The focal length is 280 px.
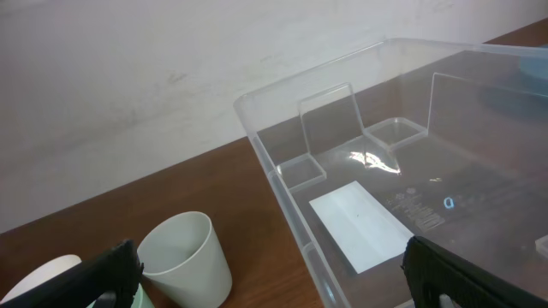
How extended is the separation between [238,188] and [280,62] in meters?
0.29

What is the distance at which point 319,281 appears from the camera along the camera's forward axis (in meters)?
0.13

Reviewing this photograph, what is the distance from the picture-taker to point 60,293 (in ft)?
0.20

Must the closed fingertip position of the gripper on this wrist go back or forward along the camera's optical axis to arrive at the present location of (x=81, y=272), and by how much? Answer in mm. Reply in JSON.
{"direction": "back", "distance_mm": 26}

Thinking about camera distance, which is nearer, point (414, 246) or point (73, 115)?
point (414, 246)

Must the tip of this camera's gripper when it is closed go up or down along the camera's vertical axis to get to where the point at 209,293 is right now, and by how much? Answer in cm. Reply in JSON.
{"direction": "down", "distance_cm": 10.1}

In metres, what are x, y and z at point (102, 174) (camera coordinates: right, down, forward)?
(-0.375, 0.043, 0.601)

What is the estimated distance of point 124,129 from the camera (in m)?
0.57

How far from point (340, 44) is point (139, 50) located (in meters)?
0.41

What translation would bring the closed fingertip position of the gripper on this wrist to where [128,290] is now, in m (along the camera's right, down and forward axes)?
(-0.046, 0.010, -0.007)

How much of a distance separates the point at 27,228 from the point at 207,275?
56.9cm

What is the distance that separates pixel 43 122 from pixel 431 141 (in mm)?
693

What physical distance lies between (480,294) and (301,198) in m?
0.33

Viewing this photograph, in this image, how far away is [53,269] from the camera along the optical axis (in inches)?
11.75

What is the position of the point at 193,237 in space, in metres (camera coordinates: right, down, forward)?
(-0.091, 0.092, 0.310)

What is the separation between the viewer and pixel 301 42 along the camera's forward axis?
582mm

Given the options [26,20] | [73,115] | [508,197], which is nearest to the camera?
[508,197]

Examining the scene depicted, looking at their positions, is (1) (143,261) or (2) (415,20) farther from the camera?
(2) (415,20)

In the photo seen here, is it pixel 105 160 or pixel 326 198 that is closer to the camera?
pixel 326 198

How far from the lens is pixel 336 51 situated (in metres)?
0.60

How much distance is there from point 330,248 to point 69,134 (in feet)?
1.81

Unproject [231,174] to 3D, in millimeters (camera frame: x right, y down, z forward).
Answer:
(-79, 36, 510)

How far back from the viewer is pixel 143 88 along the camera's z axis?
0.55 meters

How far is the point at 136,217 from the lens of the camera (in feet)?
1.59

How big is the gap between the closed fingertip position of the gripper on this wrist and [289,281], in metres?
0.22

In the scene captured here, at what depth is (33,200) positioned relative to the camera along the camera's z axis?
590 millimetres

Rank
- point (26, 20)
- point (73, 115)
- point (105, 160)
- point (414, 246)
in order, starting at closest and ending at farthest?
point (414, 246), point (26, 20), point (73, 115), point (105, 160)
